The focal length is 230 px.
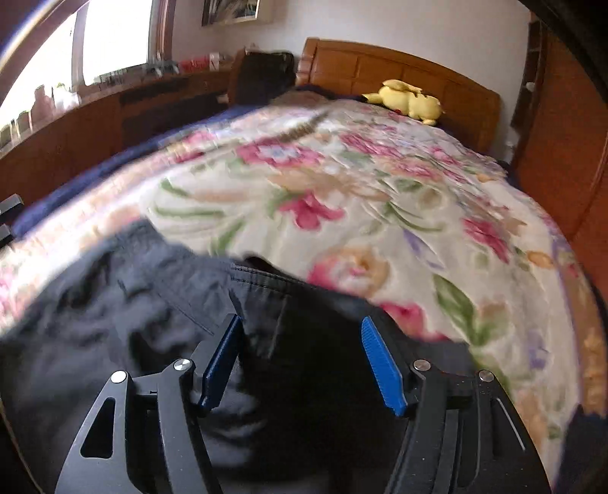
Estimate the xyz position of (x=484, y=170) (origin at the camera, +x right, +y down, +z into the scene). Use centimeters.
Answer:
(83.3, -40.5, 81.3)

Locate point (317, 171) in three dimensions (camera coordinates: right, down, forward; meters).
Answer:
(0.030, -0.180, 0.481)

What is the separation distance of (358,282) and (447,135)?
136.4 cm

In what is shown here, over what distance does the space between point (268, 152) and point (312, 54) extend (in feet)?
5.372

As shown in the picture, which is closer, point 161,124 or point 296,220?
point 296,220

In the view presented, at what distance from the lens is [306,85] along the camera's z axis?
1.388m

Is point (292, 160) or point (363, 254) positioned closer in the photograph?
point (363, 254)

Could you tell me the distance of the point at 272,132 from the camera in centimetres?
65.9

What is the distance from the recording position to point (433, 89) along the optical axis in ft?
3.950

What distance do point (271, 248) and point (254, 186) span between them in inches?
6.39

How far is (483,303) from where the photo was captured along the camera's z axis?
0.269 m

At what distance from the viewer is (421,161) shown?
669 millimetres

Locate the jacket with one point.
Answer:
(152, 323)

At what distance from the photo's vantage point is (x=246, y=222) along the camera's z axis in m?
0.338

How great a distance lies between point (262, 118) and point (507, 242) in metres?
0.880

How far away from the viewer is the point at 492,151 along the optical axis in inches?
47.96

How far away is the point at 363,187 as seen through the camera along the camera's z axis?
1.494ft

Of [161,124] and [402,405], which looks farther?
[161,124]
